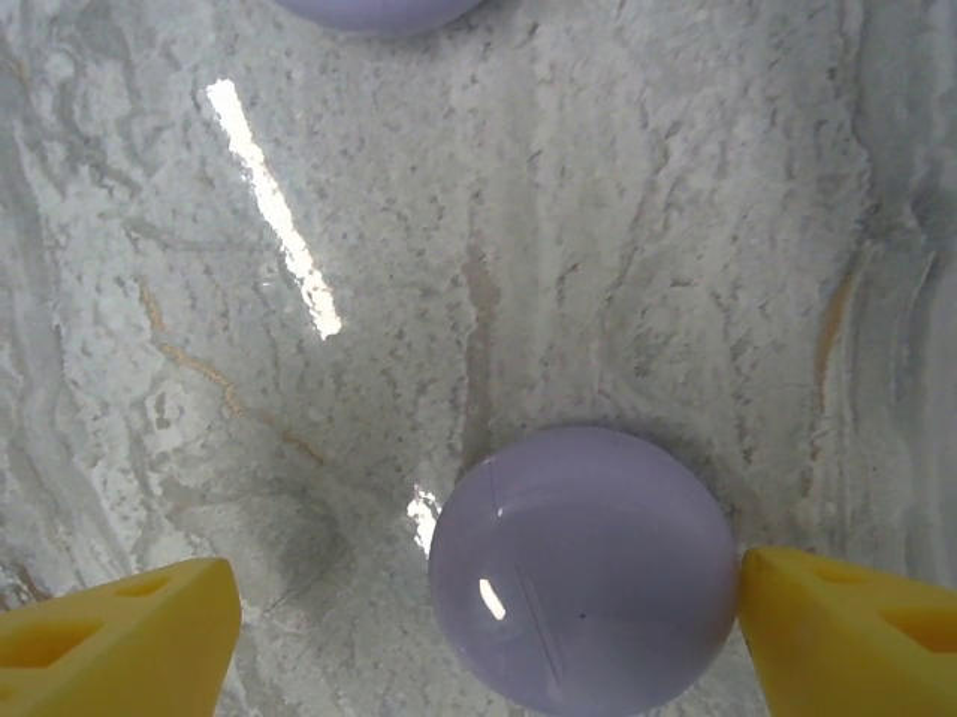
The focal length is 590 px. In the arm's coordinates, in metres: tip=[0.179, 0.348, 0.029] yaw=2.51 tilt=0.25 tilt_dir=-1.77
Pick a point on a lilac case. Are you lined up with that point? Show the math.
Lilac case: at (582, 575)
Spot straight below the gripper: (487, 579)
Error right in the picture ≈ 0.014 m
Error up in the picture ≈ 0.004 m
Picture right, in the arm's axes = (cos(yaw), sin(yaw)) = (cos(2.51), sin(2.51)) = (-0.807, 0.590)
Picture up, in the arm's axes = (-sin(yaw), cos(yaw)) = (-0.590, -0.807)
Move = error right × picture right + error up × picture up = 0.014 × (-0.807, 0.590) + 0.004 × (-0.590, -0.807) = (-0.014, 0.005) m
New position = tip + move = (0.179, 0.348) + (-0.014, 0.005) = (0.165, 0.353) m
Distance to move = √((-0.014)² + 0.005²) = 0.015 m
Lined up (within 0.02 m)? 0.015 < 0.02, so yes
